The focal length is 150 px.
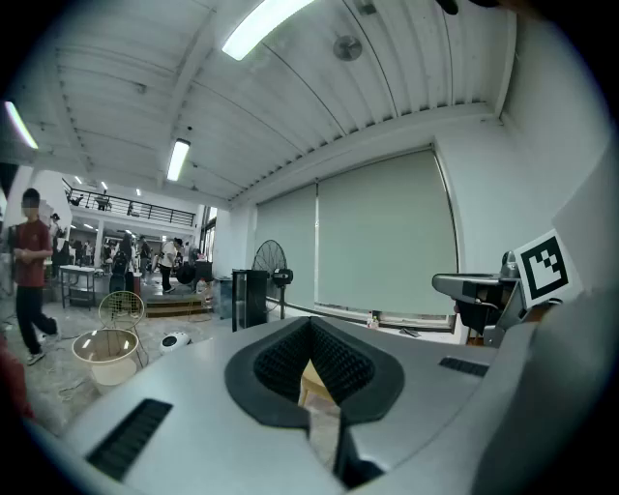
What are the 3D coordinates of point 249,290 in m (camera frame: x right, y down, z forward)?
(-1.032, 0.801, 2.307)

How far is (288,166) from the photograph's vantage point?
255.7 cm

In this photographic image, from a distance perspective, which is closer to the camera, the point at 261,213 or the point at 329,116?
the point at 329,116

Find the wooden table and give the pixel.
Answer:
(314, 382)

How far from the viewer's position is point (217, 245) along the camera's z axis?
15.092 ft

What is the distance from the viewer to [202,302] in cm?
299.7

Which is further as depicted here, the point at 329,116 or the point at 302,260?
the point at 302,260

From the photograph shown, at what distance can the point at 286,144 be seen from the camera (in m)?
2.093

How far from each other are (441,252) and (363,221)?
1.052 m

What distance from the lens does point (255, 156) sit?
232.0cm

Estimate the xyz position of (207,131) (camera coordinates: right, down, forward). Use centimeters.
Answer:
(-152.3, -166.4, 159.0)

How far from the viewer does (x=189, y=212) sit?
6418 millimetres

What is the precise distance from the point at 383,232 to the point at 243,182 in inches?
122.76

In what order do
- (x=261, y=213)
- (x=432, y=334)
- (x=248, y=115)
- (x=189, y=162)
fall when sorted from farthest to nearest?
(x=261, y=213) > (x=189, y=162) > (x=248, y=115) > (x=432, y=334)

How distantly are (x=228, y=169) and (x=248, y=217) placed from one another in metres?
1.222

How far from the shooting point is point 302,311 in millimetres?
2429

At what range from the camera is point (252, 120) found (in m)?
1.578

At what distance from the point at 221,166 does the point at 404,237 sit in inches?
132.99
